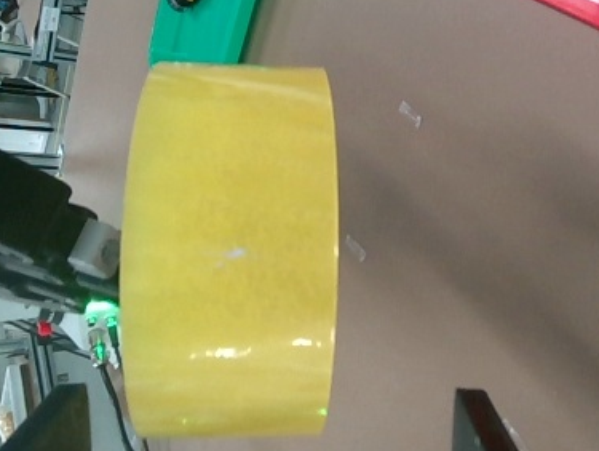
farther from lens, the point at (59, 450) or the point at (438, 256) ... The point at (438, 256)
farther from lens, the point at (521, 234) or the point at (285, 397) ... The point at (521, 234)
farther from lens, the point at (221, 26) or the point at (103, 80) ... The point at (103, 80)
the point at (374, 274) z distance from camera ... 51 cm
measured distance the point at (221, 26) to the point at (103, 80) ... 56 cm
